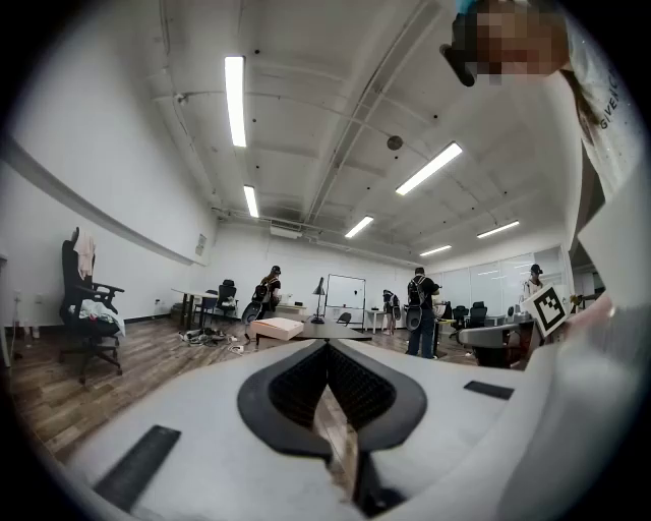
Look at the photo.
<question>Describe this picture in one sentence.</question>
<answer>A fisheye view over a gripper with dark jaws shows a bright, white-walled room with office chairs, desks, a whiteboard and several people, some wearing backpacks.</answer>
<question>whats closer to the camera the point at x=453, y=213 or the point at x=277, y=329</question>
<answer>The point at x=277, y=329, by the look of it.</answer>
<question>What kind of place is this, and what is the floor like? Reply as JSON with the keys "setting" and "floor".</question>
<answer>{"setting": "large indoor office or workshop room", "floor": "brown wood-look planks"}</answer>
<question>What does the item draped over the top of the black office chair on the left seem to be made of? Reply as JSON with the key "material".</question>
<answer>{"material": "fabric"}</answer>
